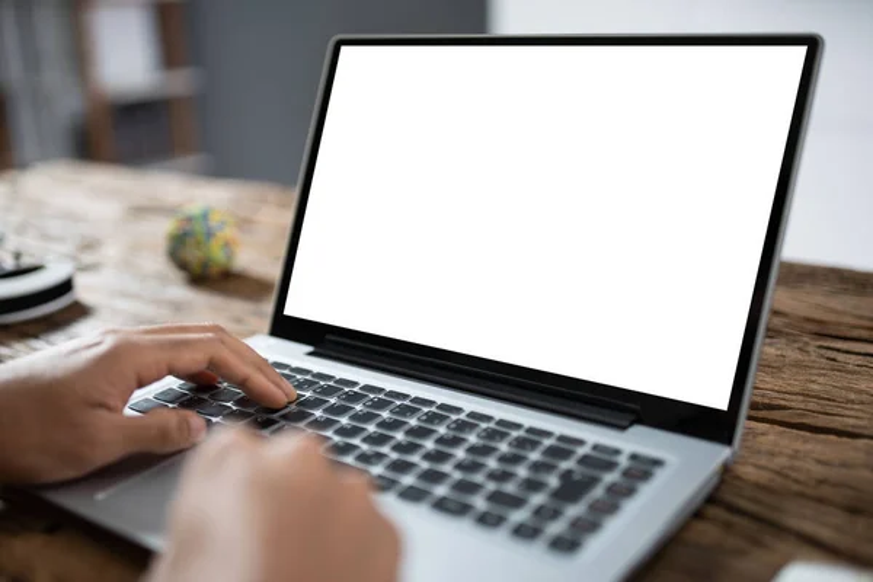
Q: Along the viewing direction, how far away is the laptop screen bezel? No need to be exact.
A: Roughly 817 millimeters from the viewpoint.
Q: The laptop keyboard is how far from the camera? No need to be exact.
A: It's about 760 millimeters away.
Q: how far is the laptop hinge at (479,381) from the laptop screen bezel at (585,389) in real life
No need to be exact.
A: approx 77 millimeters
